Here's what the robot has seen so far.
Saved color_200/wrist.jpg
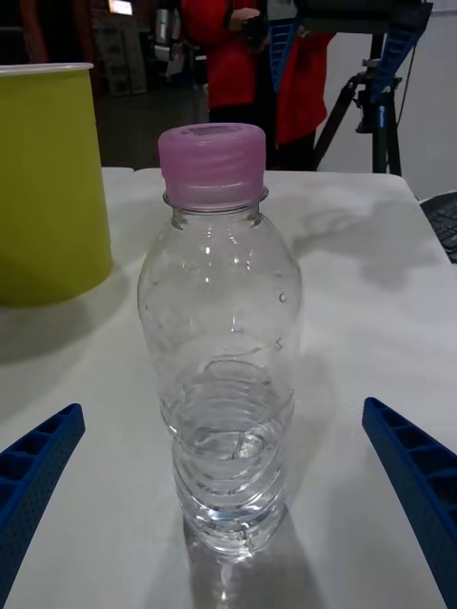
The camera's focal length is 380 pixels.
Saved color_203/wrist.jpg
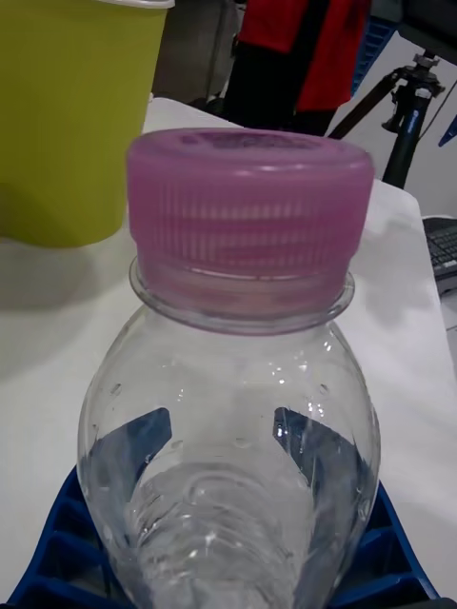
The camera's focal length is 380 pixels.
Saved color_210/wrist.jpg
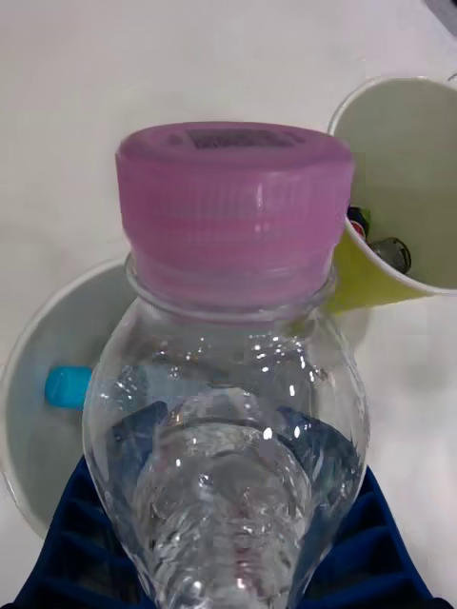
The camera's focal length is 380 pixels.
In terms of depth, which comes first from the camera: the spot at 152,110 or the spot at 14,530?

The spot at 14,530.

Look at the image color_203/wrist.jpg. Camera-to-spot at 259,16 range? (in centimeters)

Approx. 125.5 cm.

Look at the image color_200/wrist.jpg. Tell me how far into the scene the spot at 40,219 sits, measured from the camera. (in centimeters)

Approx. 37.1 cm.

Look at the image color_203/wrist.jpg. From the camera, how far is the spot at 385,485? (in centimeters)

Approx. 30.2 cm.

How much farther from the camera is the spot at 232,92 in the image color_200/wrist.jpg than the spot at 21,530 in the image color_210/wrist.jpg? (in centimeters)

94.9 cm.

